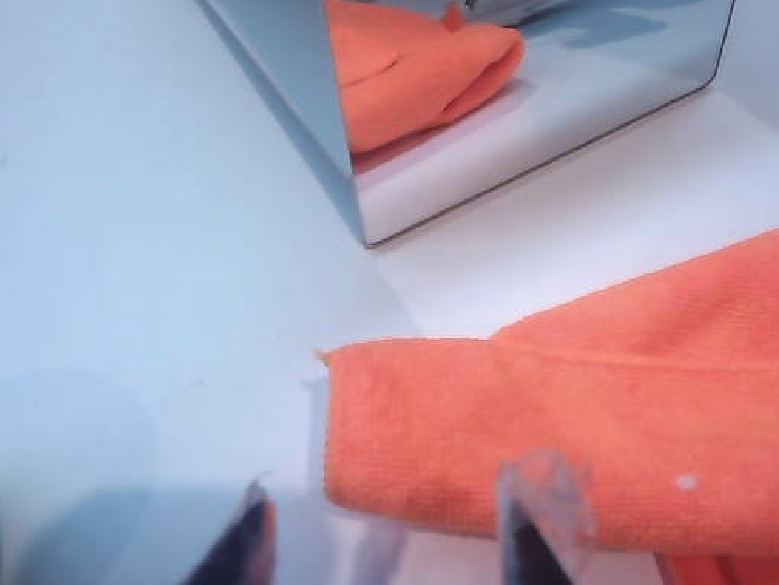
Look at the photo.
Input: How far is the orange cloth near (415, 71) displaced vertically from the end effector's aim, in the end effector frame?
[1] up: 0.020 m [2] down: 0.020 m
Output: 1
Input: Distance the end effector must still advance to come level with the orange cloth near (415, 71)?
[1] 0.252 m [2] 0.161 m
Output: 2
